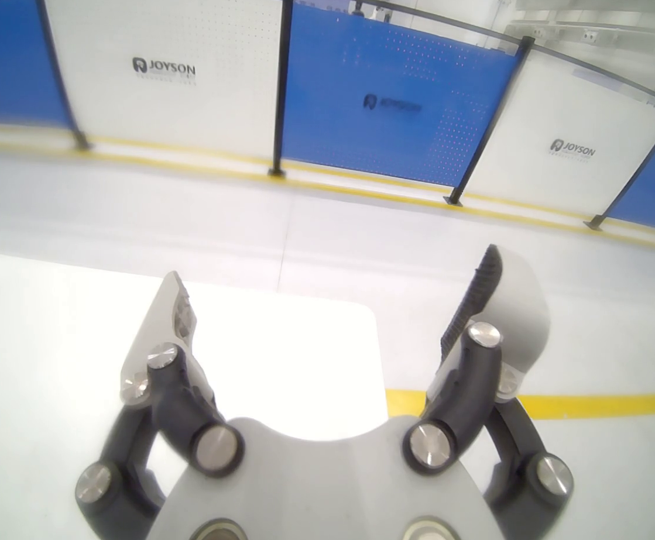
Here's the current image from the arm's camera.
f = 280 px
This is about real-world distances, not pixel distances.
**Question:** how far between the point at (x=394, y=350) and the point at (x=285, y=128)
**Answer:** 1.6 meters

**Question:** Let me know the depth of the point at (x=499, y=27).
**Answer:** 1.6 meters

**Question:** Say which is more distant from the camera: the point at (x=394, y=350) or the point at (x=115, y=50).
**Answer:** the point at (x=115, y=50)

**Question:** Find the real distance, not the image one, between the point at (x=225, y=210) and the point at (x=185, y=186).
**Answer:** 0.4 meters

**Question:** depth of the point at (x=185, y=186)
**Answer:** 1.8 meters

